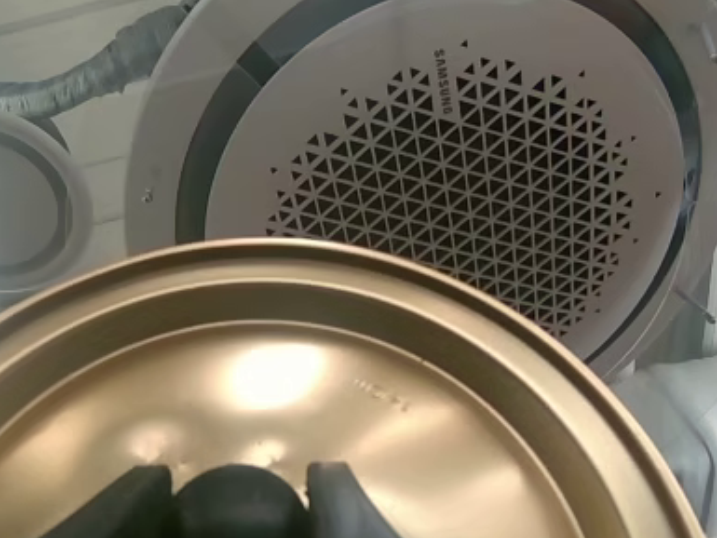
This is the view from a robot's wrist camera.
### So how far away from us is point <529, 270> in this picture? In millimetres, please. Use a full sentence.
The range from the camera to point <529, 270> is 1143mm.

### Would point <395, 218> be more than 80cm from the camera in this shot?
Yes.

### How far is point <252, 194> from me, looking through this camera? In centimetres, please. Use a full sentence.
The distance from the camera to point <252, 194> is 101.2cm.

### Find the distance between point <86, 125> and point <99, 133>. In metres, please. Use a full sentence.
The distance separating point <86, 125> and point <99, 133> is roughly 0.023m.

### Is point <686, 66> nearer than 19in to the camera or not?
No.

